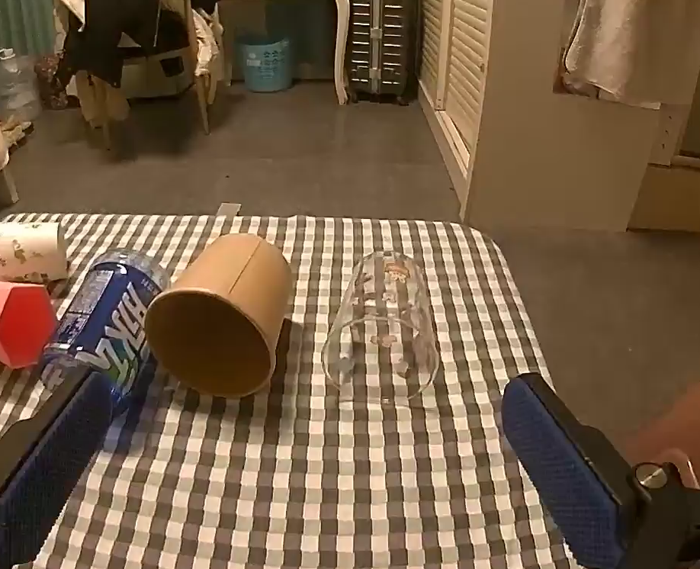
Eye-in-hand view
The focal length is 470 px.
can see the pink faceted cup: Y.
est. distance the point at (625,59) to the white flowered cup seen at (21,251): 1.374 metres.
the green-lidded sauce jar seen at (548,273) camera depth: No green-lidded sauce jar visible.
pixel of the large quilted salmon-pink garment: Not in this picture.
pixel of the checked table: (294,518)
blue bottle pixel: (107,327)
depth to the point at (313,35): 2.394 metres.
